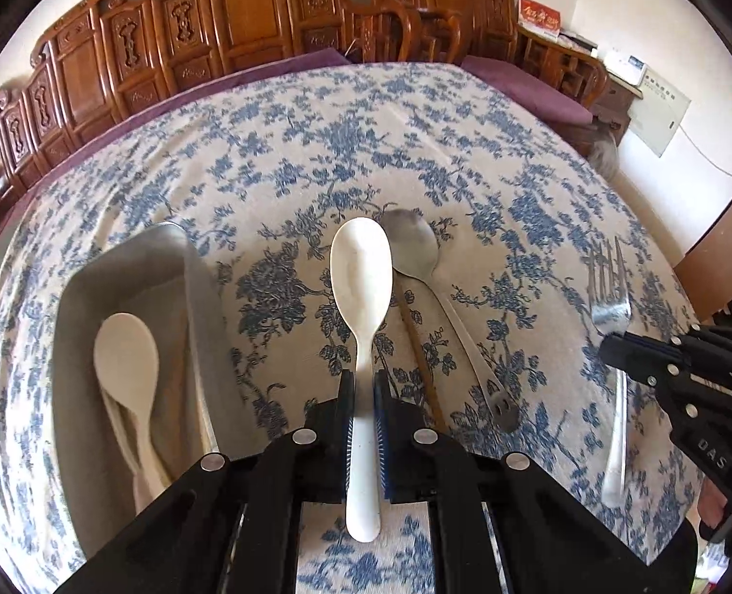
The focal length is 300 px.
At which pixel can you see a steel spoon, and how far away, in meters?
(411, 245), 0.205 meters

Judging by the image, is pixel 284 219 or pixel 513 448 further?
pixel 284 219

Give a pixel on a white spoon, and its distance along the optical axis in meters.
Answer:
(361,276), 0.154 meters

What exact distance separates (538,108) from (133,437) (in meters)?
1.062

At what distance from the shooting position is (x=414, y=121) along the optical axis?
0.311m

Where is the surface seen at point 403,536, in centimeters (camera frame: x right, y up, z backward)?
(2.0, -12.7, -12.0)

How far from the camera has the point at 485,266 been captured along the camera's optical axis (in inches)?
8.10

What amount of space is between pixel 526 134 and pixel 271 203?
1.146ft

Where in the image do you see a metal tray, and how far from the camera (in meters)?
(201, 305), 0.140 meters

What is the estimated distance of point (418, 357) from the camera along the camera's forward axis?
0.169m

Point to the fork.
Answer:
[609, 305]

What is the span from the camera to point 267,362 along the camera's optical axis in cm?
16.8

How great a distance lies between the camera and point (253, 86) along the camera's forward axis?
394mm

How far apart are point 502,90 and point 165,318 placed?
3.003 ft

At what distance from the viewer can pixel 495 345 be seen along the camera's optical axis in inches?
6.92

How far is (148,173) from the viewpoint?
0.899 ft

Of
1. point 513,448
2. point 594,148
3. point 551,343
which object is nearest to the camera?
point 513,448

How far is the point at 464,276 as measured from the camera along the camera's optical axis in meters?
0.201

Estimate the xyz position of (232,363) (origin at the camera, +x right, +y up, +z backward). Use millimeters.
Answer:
(-81, -40, -163)

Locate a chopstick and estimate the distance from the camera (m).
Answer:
(421,359), 0.168 m

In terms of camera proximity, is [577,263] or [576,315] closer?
[576,315]

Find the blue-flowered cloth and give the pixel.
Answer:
(317,136)

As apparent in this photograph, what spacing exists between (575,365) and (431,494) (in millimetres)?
168
